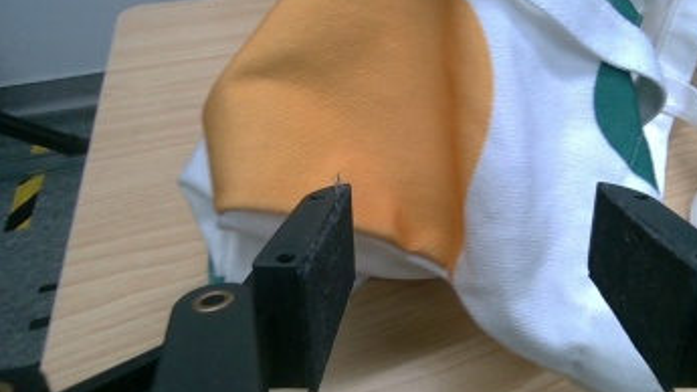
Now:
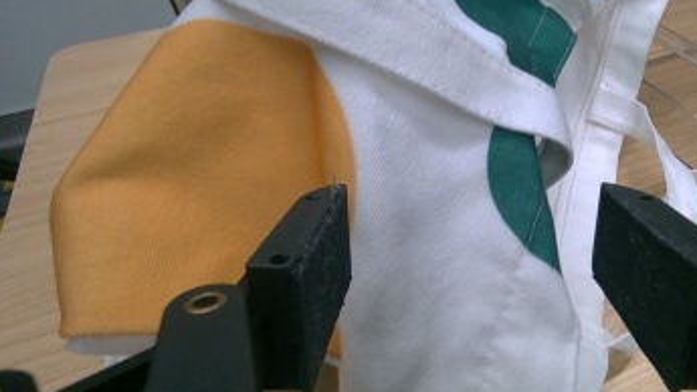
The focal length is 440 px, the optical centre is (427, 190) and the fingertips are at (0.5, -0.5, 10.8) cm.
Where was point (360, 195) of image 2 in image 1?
[496, 101]
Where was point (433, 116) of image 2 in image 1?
[550, 48]
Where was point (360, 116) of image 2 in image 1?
[498, 35]
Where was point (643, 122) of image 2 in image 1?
[695, 105]
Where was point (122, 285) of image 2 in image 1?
[272, 170]
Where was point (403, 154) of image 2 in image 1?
[528, 75]
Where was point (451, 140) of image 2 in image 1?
[563, 72]
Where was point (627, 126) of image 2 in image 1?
[678, 109]
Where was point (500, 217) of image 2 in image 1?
[605, 141]
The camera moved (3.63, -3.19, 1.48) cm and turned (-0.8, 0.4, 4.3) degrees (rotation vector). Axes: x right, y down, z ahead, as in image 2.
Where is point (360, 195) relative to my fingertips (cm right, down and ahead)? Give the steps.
In image 1: (496, 101)
Lens distortion: small
Corrected for the turn = (496, 101) rotated by (0.8, -0.4, -4.3) degrees = (486, 90)
Parallax in x = 486 - 360 = 126 px
Pixels from centre = 486 - 427 = 59 px
Depth = (focal length * move right - pixels from centre * move ahead) / parallax = (440 * 3.63 - 59 * 1.48) / 126 = (1597.2 - 87.32) / 126 = 1509.88 / 126 = 12.0 cm
Right of the camera = (x - centre x) * depth / focal length = (360 - 427) * 12.0 / 440 = -1.8 cm
Down from the camera = (y - centre y) * depth / focal length = (195 - 190) * 12.0 / 440 = 0.1 cm
From the fingertips = (right, down, depth) - fingertips = (-1.8, 0.1, 12.0) - (0.5, -0.5, 10.8) = (-2.3, 0.6, 1.2) cm
Would closing now pinch that exact spot? maybe
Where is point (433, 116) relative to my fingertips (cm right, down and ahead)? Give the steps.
In image 1: (550, 48)
Lens distortion: small
Corrected for the turn = (550, 48) rotated by (0.8, -0.4, -4.3) degrees = (536, 33)
Parallax in x = 536 - 433 = 103 px
Pixels from centre = 536 - 427 = 109 px
Depth = (focal length * move right - pixels from centre * move ahead) / parallax = (440 * 3.63 - 109 * 1.48) / 103 = (1597.2 - 161.32) / 103 = 1435.88 / 103 = 13.9 cm
Right of the camera = (x - centre x) * depth / focal length = (433 - 427) * 13.9 / 440 = 0.2 cm
Down from the camera = (y - centre y) * depth / focal length = (116 - 190) * 13.9 / 440 = -2.3 cm
From the fingertips = (right, down, depth) - fingertips = (0.2, -2.3, 13.9) - (0.5, -0.5, 10.8) = (-0.3, -1.8, 3.1) cm
Would closing now pinch that exact spot? no
